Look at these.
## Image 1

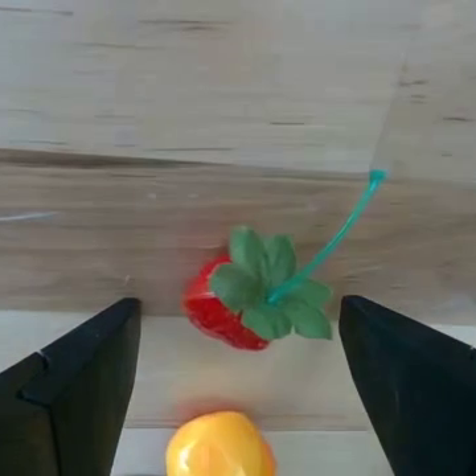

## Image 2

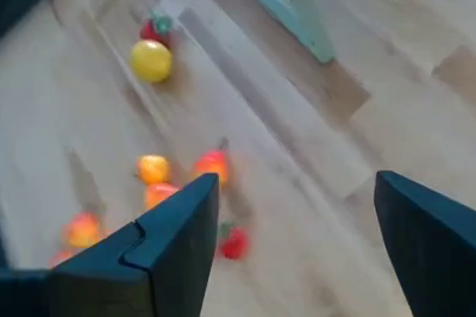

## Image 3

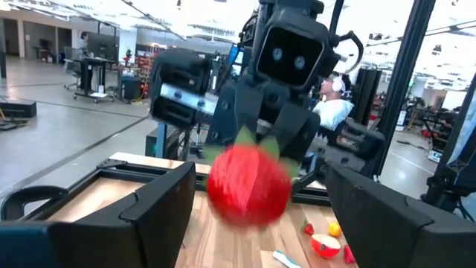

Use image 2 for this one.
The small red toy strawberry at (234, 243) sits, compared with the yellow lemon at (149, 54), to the right in the photo.
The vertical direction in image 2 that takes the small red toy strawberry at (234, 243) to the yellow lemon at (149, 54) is up.
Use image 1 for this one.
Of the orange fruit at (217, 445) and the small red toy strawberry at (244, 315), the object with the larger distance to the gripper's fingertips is the orange fruit.
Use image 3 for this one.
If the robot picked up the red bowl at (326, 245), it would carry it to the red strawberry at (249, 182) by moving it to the left in the frame.
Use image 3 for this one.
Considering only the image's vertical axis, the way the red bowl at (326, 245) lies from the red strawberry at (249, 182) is down.
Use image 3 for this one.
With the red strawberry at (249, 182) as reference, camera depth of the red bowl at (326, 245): farther.
